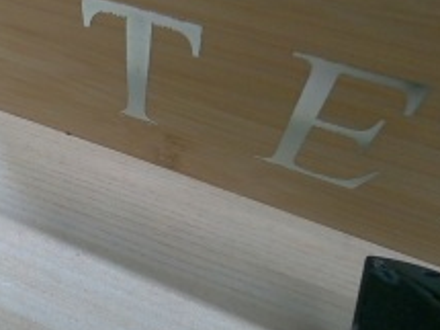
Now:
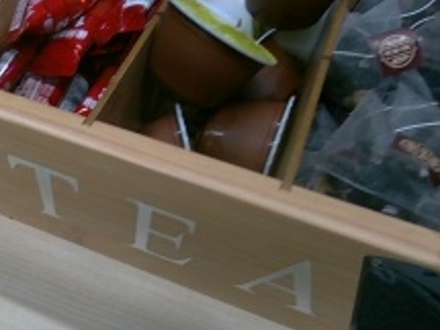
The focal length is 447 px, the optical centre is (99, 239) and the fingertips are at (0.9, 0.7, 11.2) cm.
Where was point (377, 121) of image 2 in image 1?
out of view
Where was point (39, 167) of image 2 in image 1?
[136, 11]
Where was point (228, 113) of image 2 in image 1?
out of view
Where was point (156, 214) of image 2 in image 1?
[345, 81]
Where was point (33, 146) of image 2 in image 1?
out of view
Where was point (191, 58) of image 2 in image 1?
out of view
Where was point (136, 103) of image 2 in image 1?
out of view
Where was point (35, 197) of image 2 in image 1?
[116, 84]
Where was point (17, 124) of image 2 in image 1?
out of view
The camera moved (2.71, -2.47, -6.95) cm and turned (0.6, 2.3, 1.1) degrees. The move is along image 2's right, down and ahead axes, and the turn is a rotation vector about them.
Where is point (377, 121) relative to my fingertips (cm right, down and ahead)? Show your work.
In image 1: out of view, so can't triangulate
Estimated depth ≈ 14.8 cm
Right of the camera = (x − centre x) × depth ÷ focal length = (377 − 99) × 14.8 ÷ 447 = 9.2 cm
Down from the camera = (y − centre y) × depth ÷ focal length = (121 − 239) × 14.8 ÷ 447 = -3.9 cm
From the fingertips = (right, down, depth) − fingertips = (9.2, -3.9, 14.8) − (0.9, 0.7, 11.2) = (8.3, -4.6, 3.6) cm
Between the fingers? no
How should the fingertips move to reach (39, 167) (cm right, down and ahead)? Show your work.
In image 1: (136, 11)
Lens distortion: small
Without the rotation = (136, 11) rotated by (-0.6, -2.3, -1.1) degrees = (114, 17)
Disparity in y = 17 − 167 = -150 px
Pixels from centre = 17 − 239 = -222 px
Depth = (focal length × move down − pixels from centre × move ahead) ÷ disparity = (447 × (-2.47) − (-222) × (-6.95)) ÷ (-150) = (-1104.09 − 1542.9) ÷ (-150) = -2646.99 ÷ (-150) = 17.6 cm
Right of the camera = (x − centre x) × depth ÷ focal length = (39 − 99) × 17.6 ÷ 447 = -2.4 cm
Down from the camera = (y − centre y) × depth ÷ focal length = (167 − 239) × 17.6 ÷ 447 = -2.8 cm
From the fingertips = (right, down, depth) − fingertips = (-2.4, -2.8, 17.6) − (0.9, 0.7, 11.2) = (-3.3, -3.5, 6.4) cm
Between the fingers? no
